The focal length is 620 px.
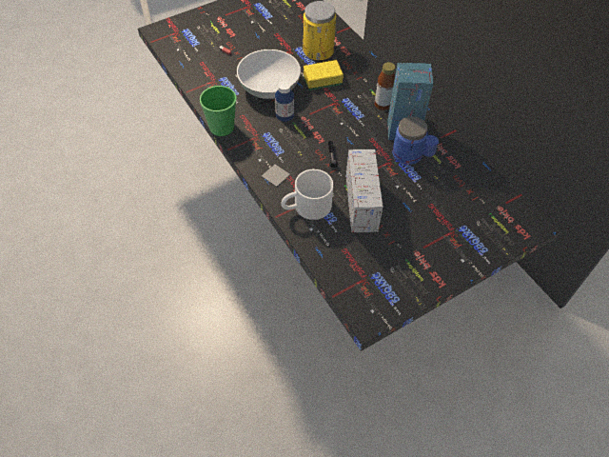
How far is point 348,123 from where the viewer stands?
62.06 inches

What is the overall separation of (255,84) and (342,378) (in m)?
0.911

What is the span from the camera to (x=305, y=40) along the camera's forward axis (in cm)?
167.2

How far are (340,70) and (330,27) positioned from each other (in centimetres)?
11.6

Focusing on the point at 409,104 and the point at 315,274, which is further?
the point at 409,104

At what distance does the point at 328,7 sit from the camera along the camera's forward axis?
1627 mm

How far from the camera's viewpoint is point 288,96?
151.8 cm

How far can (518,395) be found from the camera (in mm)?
1866

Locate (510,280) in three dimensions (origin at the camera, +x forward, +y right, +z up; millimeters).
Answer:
(2092, 693, -174)

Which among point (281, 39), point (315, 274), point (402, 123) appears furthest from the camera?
point (281, 39)

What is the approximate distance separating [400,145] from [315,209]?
26.6 cm

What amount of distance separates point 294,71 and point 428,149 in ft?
1.388

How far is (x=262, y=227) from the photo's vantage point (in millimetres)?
2204

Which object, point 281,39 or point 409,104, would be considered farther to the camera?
point 281,39

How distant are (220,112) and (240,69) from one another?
21.7 centimetres

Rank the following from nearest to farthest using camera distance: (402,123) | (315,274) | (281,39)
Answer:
(315,274), (402,123), (281,39)

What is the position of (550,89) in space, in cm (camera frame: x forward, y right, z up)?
(166.0, 65.6, 36.9)

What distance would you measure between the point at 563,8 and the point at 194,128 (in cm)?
144.9

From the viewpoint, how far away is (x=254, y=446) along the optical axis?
176.8cm

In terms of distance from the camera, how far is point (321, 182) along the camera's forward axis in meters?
1.416

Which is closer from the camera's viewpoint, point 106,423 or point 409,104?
point 409,104

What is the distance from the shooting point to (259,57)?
5.441 ft

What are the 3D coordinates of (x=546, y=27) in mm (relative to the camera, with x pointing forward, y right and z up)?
(1580, 614, 511)
